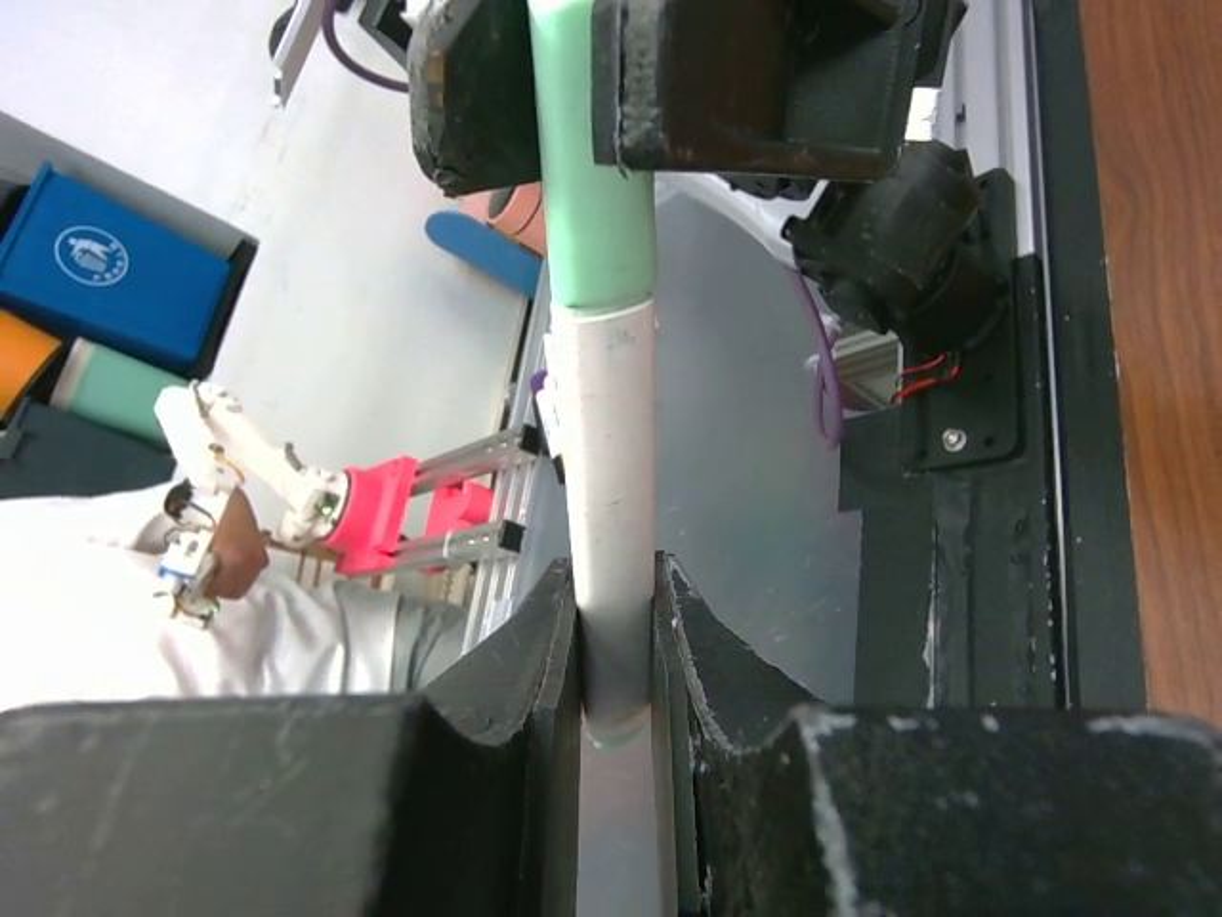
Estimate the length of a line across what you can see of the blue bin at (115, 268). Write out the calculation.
True size: about 35.8 cm
Edges: (80, 333), (143, 217)
Apparent size = sqrt((143 - 80)^2 + (333 - 217)^2) = 132 px
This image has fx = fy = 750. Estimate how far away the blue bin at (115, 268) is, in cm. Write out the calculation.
Distance = focal length * true size / apparent size = 750 * 35.8 / 132 = 203.4 cm
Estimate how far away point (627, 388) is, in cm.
9.2
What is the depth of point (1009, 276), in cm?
44.5
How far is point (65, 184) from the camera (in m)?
1.87
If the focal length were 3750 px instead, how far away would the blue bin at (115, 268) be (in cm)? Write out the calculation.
Distance = focal length * true size / apparent size = 3750 * 35.8 / 132 = 1017.0 cm
